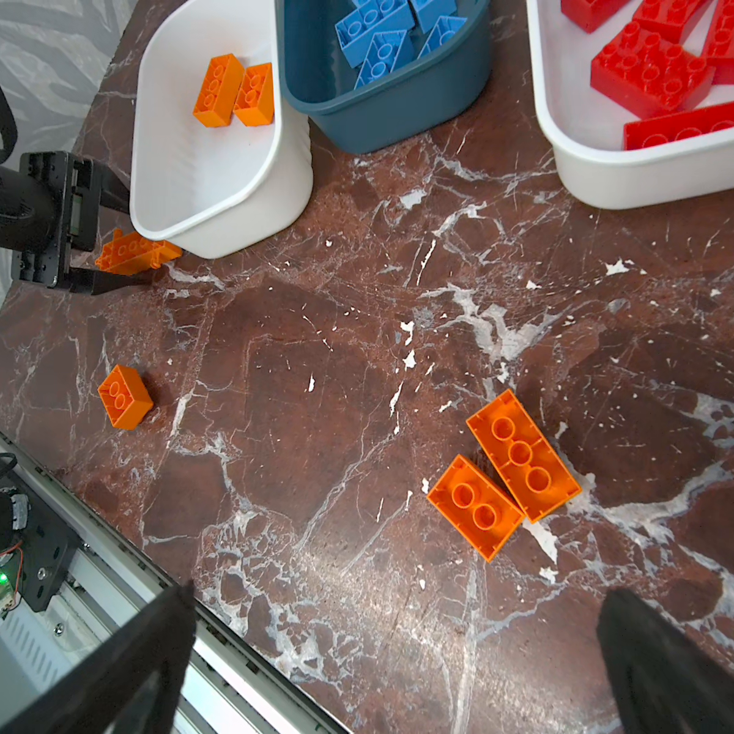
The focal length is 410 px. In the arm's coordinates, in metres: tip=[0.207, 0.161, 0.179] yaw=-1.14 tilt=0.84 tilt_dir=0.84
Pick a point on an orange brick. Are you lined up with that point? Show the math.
Orange brick: pixel (542, 485)
Going straight down, the gripper lands at: (499, 542)
Offset right in the image ≈ 0.025 m
Offset up in the image ≈ 0.029 m
Image right, in the arm's axes = (cos(yaw), sin(yaw)) = (cos(-1.14), sin(-1.14)) = (0.418, -0.909)
Image up, in the arm's axes = (-sin(yaw), cos(yaw)) = (0.909, 0.418)
Move = offset right * image right + offset up * image up = 0.025 * (0.418, -0.909) + 0.029 * (0.909, 0.418) = (0.037, -0.011) m
Goal = tip + move = (0.207, 0.161) + (0.037, -0.011) = (0.244, 0.150) m
Length of the move = sqrt(0.037^2 + (-0.011)^2) = 0.039 m
Lined up (within 0.02 m)? 0.039 >= 0.02, so no
